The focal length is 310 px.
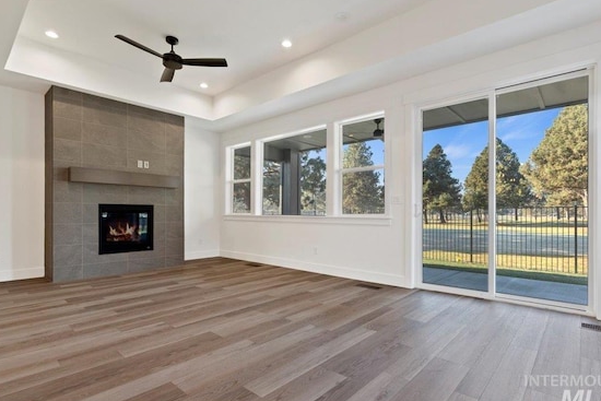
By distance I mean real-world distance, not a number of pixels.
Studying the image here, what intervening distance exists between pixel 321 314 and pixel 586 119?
3.28 metres

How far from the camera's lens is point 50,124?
15.2ft

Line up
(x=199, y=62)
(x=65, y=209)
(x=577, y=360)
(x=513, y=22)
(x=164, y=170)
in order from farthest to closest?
1. (x=164, y=170)
2. (x=65, y=209)
3. (x=199, y=62)
4. (x=513, y=22)
5. (x=577, y=360)

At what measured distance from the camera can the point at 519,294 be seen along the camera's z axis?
3.37 m

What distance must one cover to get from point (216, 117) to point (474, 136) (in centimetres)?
447

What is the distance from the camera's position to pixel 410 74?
155 inches

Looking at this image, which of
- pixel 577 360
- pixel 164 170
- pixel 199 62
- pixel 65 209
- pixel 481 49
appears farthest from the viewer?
pixel 164 170

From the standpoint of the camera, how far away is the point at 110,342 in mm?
2364

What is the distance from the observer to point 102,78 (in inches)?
188

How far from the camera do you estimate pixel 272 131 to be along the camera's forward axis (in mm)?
5835

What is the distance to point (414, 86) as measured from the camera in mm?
4009

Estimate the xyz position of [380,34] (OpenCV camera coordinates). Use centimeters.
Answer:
(94, -193, 358)

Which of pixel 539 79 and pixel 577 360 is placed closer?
pixel 577 360

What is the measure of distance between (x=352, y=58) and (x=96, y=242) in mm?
4674

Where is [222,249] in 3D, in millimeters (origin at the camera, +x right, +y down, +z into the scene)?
(-1742, 1107, 6861)

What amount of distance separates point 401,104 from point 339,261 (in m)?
2.45

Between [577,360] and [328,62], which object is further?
[328,62]

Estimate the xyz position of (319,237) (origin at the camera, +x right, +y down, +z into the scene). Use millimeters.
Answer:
(321, 616, 5010)

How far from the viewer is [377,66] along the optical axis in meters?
3.66

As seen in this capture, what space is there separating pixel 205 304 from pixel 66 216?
2.94 meters

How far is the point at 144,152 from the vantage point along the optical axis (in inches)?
216

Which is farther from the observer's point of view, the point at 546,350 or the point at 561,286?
the point at 561,286

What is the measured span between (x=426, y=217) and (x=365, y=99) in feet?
6.29
